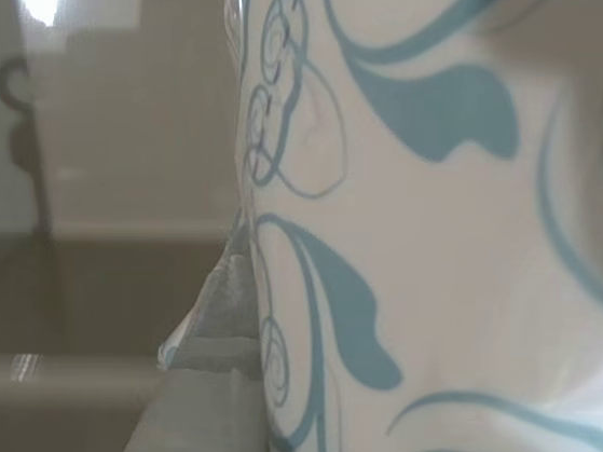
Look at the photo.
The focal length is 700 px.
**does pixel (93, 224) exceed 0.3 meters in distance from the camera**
Yep

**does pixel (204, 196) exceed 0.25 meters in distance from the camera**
Yep

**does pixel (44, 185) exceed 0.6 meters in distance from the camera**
Nope

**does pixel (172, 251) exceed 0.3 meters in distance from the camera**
Yep

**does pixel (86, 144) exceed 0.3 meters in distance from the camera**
Yep

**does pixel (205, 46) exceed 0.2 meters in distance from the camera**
Yep

